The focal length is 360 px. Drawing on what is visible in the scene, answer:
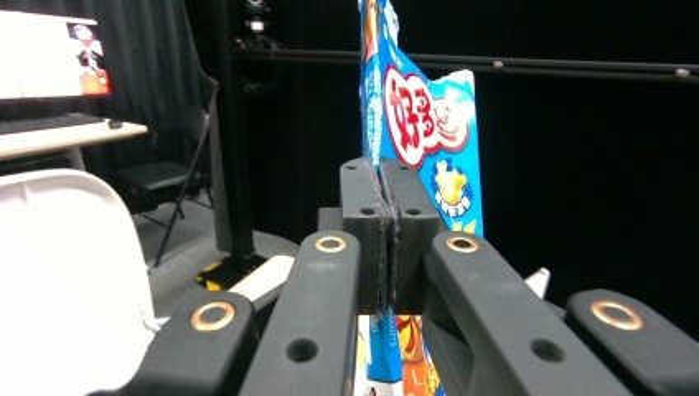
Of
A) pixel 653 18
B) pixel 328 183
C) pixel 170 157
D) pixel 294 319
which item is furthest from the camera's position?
pixel 170 157

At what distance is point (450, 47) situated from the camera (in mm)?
1035

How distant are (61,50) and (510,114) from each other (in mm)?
1982

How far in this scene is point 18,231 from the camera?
16.1cm

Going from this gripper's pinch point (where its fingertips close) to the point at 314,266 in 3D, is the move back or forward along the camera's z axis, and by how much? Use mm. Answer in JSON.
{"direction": "back", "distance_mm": 42}

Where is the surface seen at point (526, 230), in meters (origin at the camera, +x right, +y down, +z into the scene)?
(0.533, 0.096, 1.074)

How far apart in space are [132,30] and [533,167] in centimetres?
226.3

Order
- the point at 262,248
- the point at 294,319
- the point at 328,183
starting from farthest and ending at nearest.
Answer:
the point at 262,248
the point at 328,183
the point at 294,319

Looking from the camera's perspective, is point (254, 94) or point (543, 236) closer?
point (543, 236)

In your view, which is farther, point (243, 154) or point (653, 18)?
point (243, 154)

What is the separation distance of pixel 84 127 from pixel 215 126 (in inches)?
23.19

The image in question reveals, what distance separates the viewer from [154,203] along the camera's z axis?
7.229 ft

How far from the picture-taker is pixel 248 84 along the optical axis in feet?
4.854

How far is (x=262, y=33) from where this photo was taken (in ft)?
4.465

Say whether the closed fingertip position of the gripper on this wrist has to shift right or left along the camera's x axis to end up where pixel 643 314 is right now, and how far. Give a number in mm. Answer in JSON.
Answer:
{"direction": "right", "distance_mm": 38}

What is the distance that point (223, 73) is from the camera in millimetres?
1413

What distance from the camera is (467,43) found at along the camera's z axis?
3.318 feet

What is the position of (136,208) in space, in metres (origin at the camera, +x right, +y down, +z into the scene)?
(-1.275, 0.062, 2.124)

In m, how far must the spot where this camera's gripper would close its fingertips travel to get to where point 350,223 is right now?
0.027

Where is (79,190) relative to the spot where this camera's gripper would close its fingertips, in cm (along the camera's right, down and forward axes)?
(-15.3, -0.6, 7.7)

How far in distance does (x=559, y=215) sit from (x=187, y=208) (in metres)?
2.269

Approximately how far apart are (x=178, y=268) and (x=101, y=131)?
0.762m

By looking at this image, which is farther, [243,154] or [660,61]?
[243,154]

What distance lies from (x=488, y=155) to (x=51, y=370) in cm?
107.5

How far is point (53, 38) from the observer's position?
1.639 metres

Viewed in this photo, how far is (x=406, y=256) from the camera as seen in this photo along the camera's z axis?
87mm

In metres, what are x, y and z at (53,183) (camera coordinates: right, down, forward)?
(-0.145, -0.007, 0.174)
